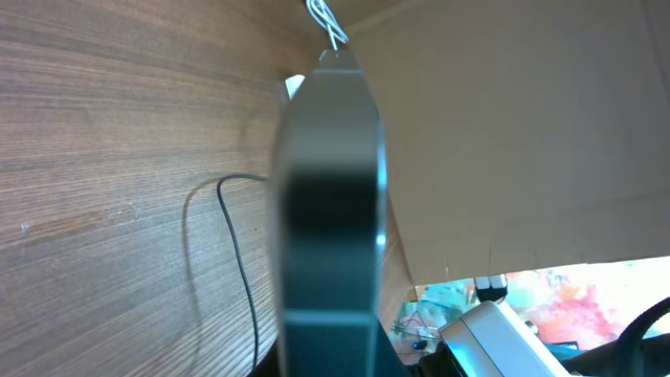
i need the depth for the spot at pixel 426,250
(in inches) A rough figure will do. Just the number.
38
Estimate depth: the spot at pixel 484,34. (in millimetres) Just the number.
809
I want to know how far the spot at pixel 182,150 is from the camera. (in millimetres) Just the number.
379
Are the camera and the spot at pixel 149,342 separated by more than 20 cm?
Yes.
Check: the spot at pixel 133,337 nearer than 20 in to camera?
Yes.
